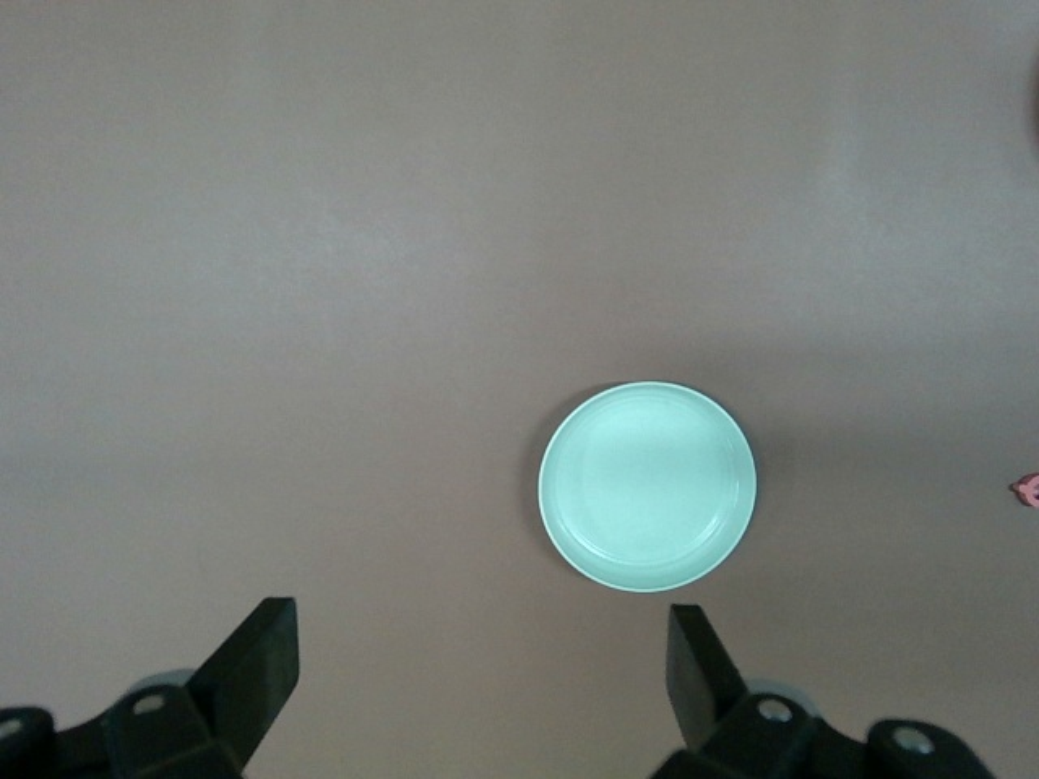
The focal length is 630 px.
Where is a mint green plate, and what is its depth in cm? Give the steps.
Location: (646, 486)
Opposite edges: (539, 486), (755, 486)
Apparent size = 755 - 539 = 216 px
True size ≈ 19.8 cm
Depth = focal length * true size / apparent size = 630 * 19.8 / 216 = 57.8 cm
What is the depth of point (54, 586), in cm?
62.1
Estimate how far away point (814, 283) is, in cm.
57.3
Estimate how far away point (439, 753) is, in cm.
64.6
